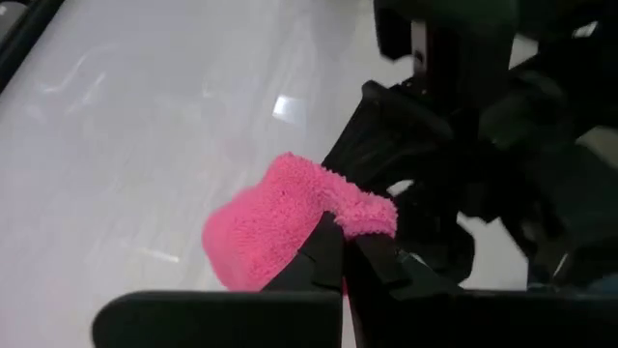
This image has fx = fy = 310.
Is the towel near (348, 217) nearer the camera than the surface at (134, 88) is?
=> yes
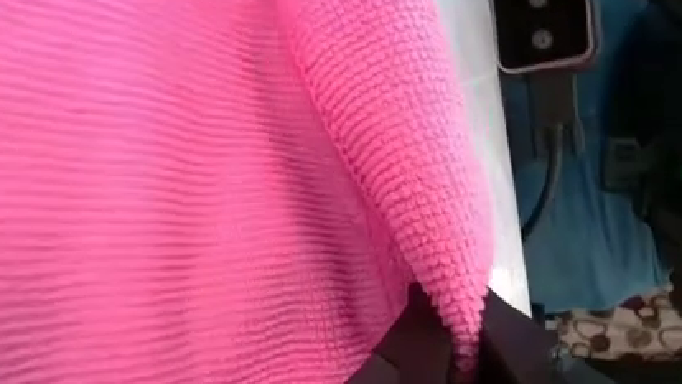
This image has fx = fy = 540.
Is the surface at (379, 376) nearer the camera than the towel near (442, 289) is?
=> yes
